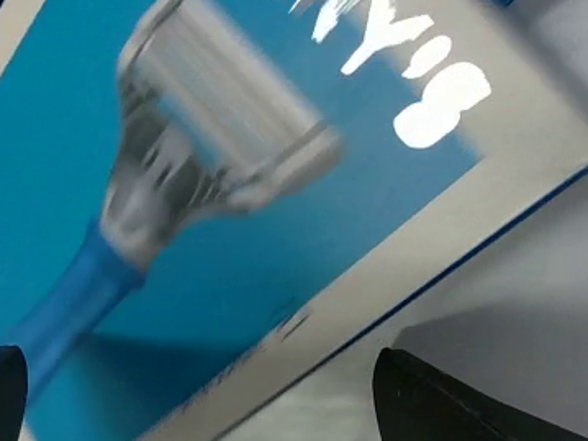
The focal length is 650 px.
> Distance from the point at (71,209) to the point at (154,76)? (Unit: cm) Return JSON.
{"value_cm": 3.8}
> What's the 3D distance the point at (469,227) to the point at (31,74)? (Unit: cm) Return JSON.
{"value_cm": 10.4}
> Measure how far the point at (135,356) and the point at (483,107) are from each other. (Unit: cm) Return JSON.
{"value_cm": 8.9}
